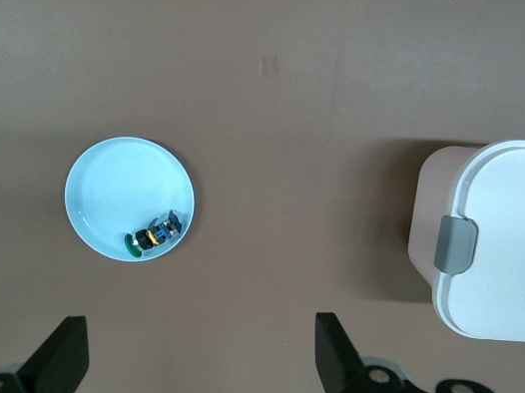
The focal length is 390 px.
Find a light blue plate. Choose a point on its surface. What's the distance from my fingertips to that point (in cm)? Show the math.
Where the fingertips would meet: pixel (204, 322), depth ≈ 16.4 cm
Light blue plate: pixel (127, 181), depth ≈ 56.9 cm
Ahead = object depth - fingertip depth = 56.9 - 16.4 = 40.5 cm
Right of the fingertips ≈ -13.9 cm
Down from the fingertips ≈ -5.5 cm
Total distance = sqrt(ahead^2 + right^2 + down^2) = sqrt(40.5^2 + (-13.9)^2 + (-5.5)^2) = 43.2 cm
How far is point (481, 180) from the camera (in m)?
0.40
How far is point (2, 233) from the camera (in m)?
0.59
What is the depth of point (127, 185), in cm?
57.1
